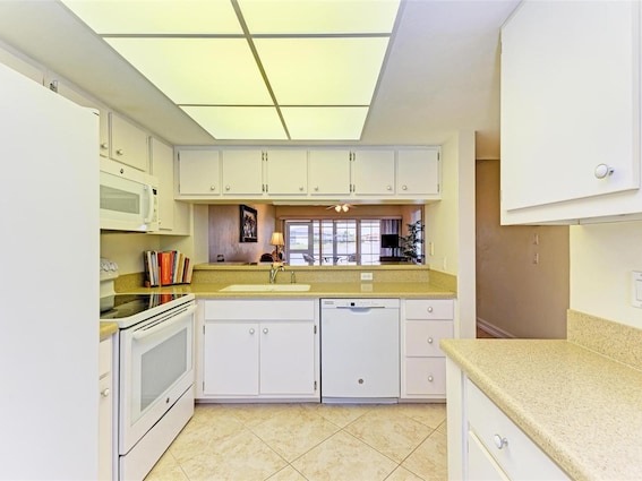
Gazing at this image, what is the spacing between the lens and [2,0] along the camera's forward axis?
43.5 inches

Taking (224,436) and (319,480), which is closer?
(319,480)

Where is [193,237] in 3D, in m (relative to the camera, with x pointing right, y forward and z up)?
(-1.19, 2.91, 0.03)

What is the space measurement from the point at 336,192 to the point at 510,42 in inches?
64.3

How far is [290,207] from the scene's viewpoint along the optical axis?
26.8 ft

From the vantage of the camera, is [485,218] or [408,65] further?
[485,218]

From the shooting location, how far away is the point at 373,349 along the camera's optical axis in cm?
231

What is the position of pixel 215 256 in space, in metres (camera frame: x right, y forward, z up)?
(-1.16, 3.43, -0.17)

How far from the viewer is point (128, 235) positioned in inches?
95.1

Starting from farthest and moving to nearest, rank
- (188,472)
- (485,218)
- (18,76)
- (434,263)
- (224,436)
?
1. (485,218)
2. (434,263)
3. (224,436)
4. (188,472)
5. (18,76)

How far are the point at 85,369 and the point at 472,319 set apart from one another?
2.28 m

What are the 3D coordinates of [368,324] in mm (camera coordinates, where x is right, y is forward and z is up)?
(357, 2307, -626)

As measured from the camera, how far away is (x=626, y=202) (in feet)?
2.18

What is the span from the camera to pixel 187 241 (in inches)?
114

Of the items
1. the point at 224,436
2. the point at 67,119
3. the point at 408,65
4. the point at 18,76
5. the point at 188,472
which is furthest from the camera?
the point at 224,436

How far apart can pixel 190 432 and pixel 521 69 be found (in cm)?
259

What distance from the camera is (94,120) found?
3.55 feet

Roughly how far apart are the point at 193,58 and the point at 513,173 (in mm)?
1440

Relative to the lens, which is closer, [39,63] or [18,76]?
[18,76]

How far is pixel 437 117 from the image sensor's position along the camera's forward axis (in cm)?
202

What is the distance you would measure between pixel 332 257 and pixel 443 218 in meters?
5.72

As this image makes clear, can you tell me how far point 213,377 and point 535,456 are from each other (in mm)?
2153

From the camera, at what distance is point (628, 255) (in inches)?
37.6
